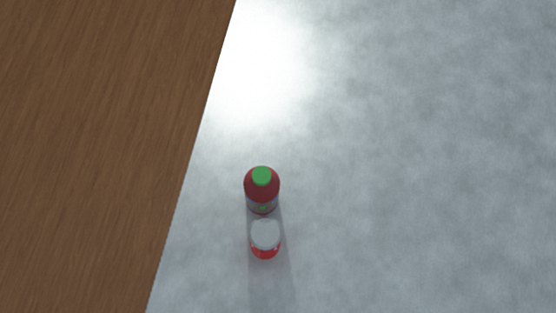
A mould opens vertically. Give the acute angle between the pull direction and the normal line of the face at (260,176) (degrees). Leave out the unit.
0
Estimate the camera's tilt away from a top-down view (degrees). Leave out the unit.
19
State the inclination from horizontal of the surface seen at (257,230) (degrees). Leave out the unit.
0
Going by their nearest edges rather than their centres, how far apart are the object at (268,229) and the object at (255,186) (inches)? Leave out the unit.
1.1
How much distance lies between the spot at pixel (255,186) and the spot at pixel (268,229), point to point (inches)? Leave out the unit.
2.8
